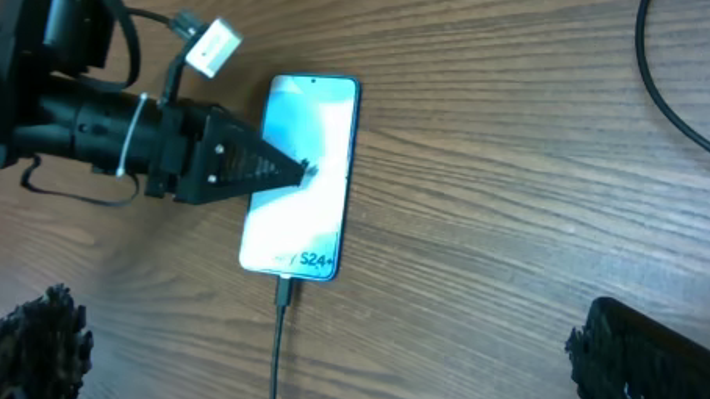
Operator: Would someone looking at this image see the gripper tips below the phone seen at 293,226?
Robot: Yep.
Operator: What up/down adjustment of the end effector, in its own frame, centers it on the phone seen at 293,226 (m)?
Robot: Go 0.156 metres down.
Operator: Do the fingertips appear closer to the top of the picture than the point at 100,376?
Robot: Yep.
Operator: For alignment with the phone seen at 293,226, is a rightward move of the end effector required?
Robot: nope
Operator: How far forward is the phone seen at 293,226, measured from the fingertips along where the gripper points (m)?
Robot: Estimated 0.257 metres.
